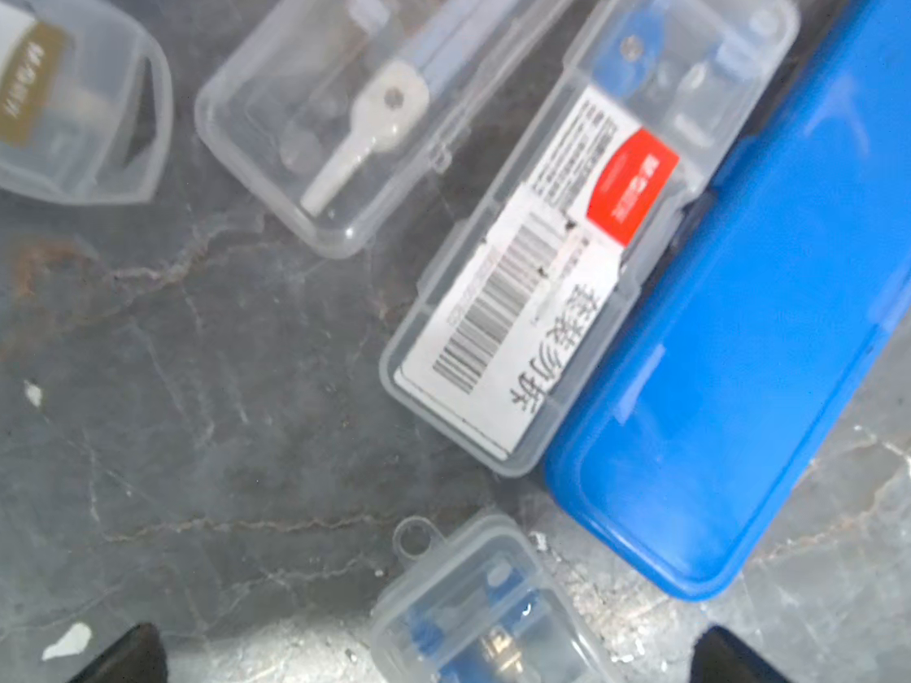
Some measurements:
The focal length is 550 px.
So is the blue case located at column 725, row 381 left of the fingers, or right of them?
right
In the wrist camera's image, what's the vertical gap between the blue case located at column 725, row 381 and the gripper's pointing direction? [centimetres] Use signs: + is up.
+2.3
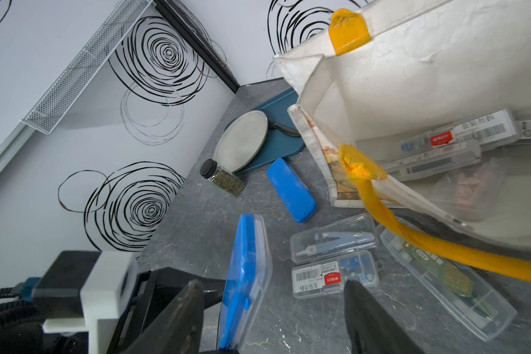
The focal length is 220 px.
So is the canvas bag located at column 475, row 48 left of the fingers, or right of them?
right
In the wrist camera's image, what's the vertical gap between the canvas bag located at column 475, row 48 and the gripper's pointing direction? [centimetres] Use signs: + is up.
+9.1
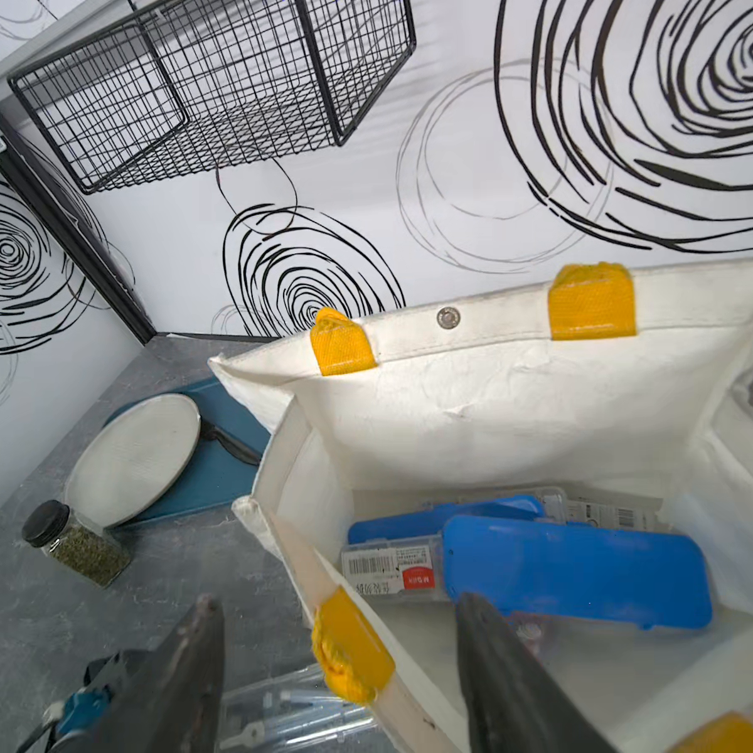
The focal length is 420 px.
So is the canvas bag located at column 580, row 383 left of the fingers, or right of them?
right
